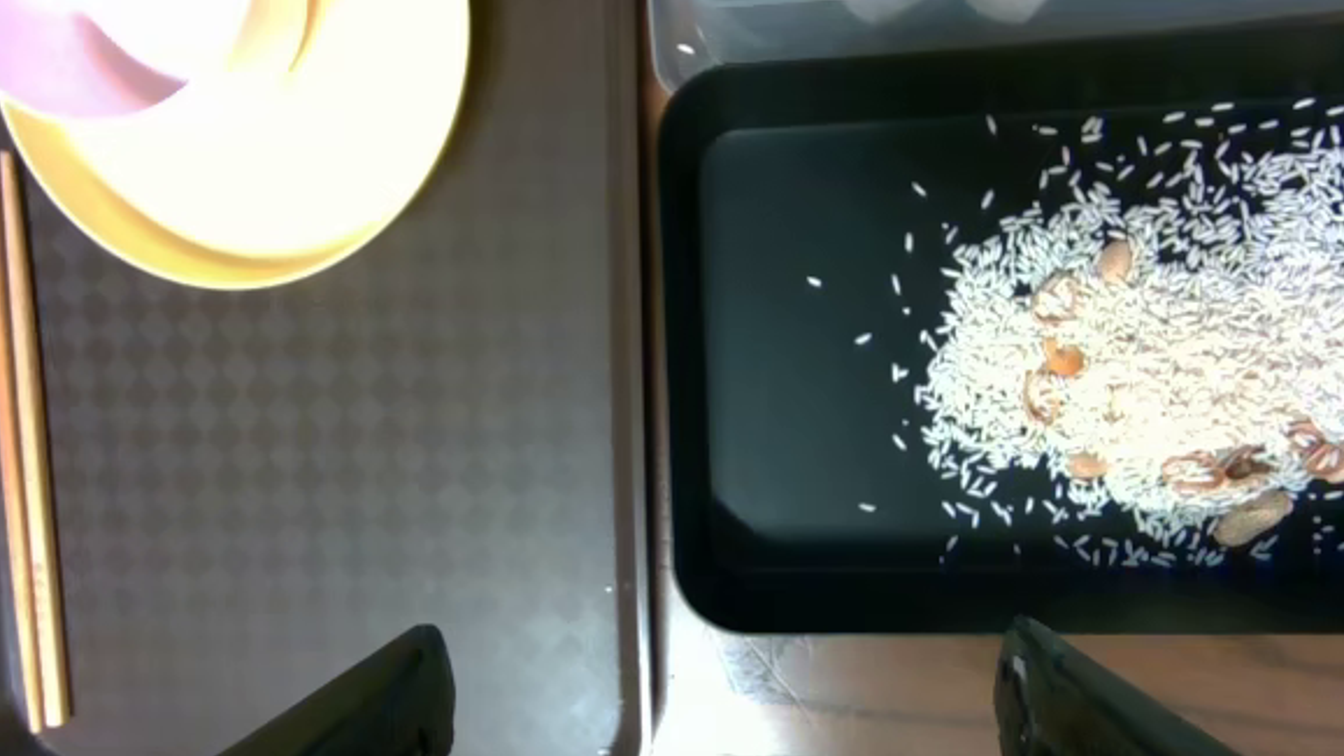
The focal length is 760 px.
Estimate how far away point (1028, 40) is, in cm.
23.8
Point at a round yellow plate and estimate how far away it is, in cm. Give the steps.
Position in the image: (233, 187)
Endpoints: (71, 216), (462, 86)
Size in pixels = √((462 − 71)² + (216 − 86)²) = 412 px
Real size ≈ 15.9 cm
Distance = focal length × real size ÷ size in pixels = 760 × 15.9 ÷ 412 = 29.3 cm
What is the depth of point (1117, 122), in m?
0.265
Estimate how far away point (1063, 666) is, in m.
0.082
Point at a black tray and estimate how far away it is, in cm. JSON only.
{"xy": [801, 140], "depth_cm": 27.6}
